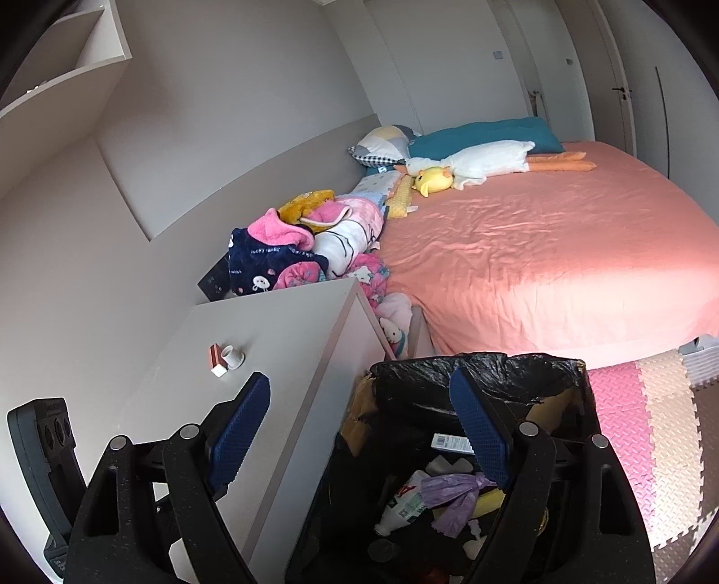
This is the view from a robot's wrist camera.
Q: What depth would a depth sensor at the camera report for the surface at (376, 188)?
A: 140.3 cm.
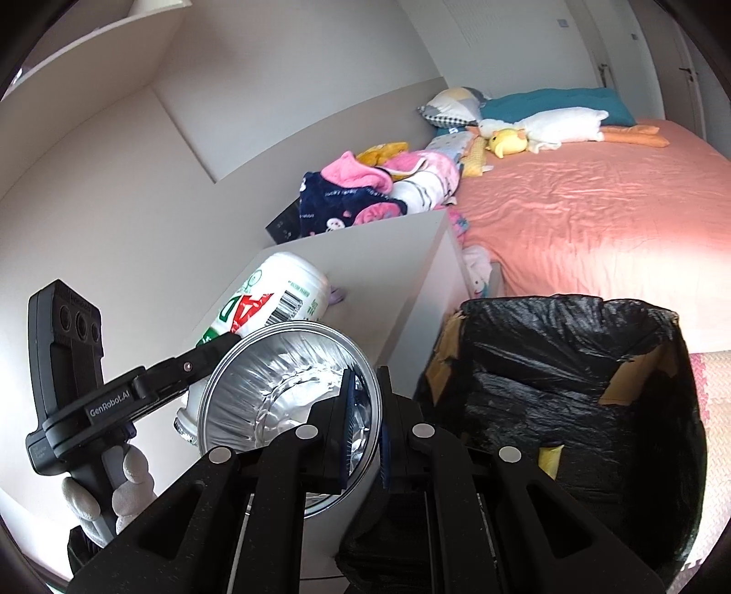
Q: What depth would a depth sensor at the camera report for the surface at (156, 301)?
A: 47.7 cm.
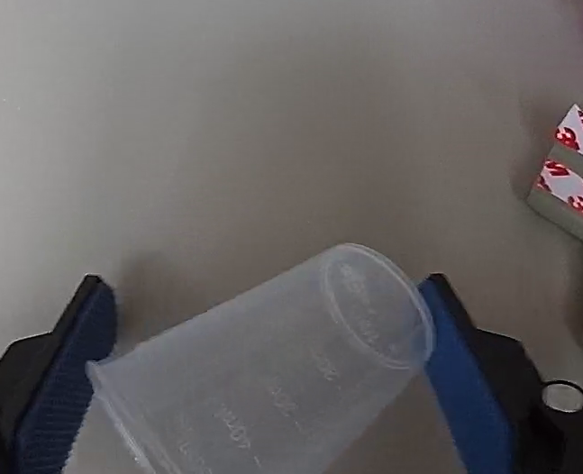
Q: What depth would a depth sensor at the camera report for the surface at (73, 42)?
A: 16.8 cm.
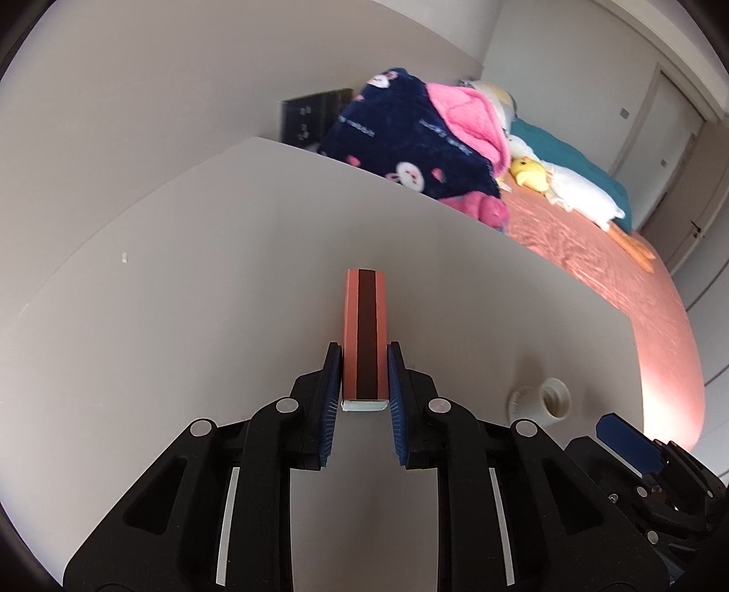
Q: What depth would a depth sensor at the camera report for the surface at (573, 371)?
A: 15.6 cm.
